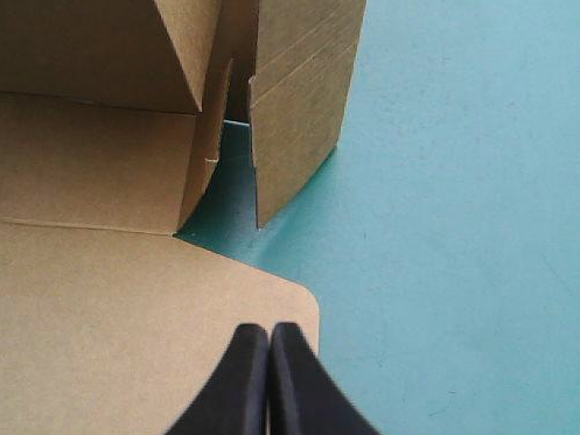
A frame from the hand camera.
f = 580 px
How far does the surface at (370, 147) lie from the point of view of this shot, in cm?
41.3cm

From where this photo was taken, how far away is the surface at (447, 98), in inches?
17.2in

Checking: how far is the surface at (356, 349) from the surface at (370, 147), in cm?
14.5cm

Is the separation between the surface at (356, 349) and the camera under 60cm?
yes

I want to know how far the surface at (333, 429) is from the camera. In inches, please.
3.1in

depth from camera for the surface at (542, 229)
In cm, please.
39.4cm

